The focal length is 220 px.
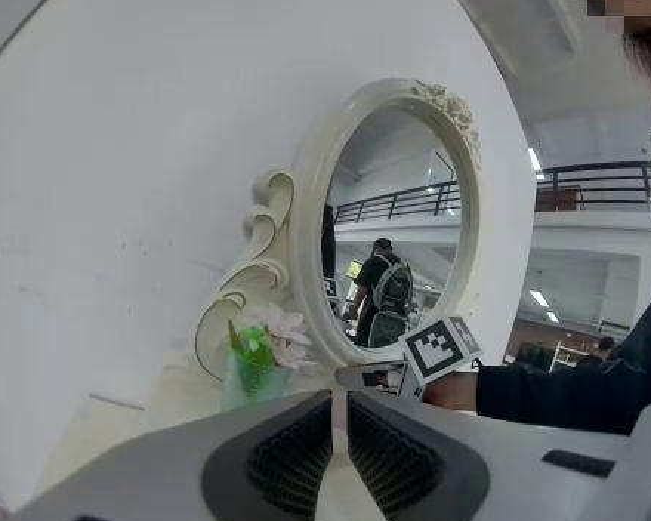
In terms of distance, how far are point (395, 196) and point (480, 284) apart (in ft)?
1.240

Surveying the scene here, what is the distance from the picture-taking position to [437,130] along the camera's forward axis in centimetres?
47.6

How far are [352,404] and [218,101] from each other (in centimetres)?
39.2

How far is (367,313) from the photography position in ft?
1.411

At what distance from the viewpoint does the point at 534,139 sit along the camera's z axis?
3.518 meters

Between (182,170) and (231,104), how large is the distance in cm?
12.1

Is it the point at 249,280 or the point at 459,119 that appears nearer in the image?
the point at 249,280

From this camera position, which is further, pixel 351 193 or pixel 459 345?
pixel 351 193

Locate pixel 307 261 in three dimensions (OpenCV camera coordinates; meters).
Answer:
(-0.027, 0.001, 0.321)

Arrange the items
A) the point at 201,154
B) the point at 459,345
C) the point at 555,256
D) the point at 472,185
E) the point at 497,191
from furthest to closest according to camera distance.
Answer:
the point at 555,256, the point at 497,191, the point at 472,185, the point at 201,154, the point at 459,345

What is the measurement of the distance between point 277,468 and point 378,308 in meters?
0.403

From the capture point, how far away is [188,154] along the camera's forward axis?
10.65 inches

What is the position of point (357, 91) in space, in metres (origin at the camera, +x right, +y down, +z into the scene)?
(0.049, -0.298, 0.340)

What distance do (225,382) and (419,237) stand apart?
47.4 cm

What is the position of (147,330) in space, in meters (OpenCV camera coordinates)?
(-0.246, 0.090, 0.256)

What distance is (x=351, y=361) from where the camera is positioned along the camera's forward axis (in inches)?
14.52

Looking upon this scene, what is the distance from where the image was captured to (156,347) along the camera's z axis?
26.0cm

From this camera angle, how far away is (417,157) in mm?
469

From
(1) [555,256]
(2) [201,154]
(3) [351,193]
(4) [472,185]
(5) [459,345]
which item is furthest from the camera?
(1) [555,256]

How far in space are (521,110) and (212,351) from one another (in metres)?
5.294

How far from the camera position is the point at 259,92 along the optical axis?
0.979ft

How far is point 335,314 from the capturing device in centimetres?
38.7
